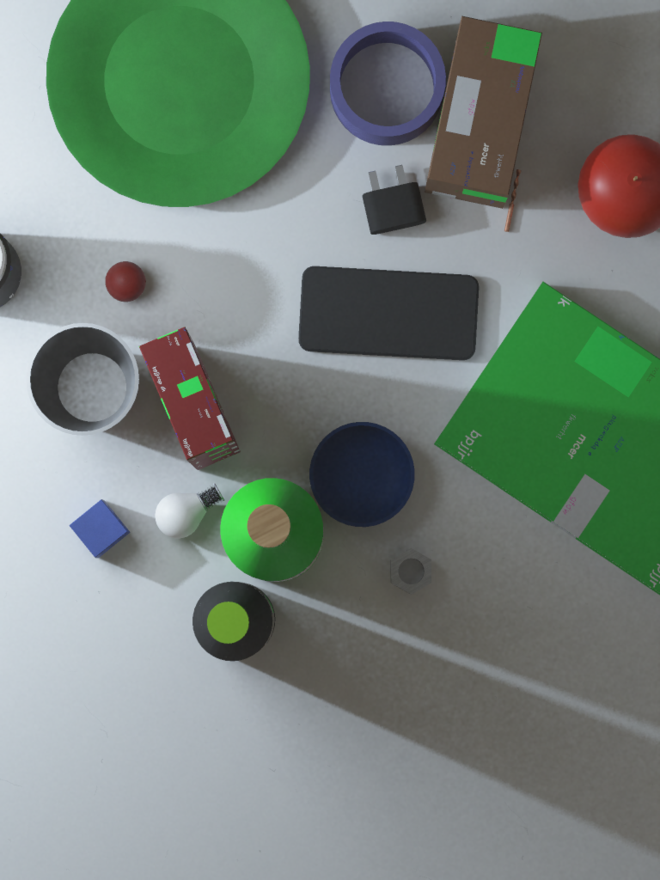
The distance from the camera to the plug near (393, 204) is 7.5 ft.
The picture puts the bottle near (272, 529) at a depth of 6.6 ft.
Along the camera's viewing axis, the cup near (82, 379) is 7.6 ft out.
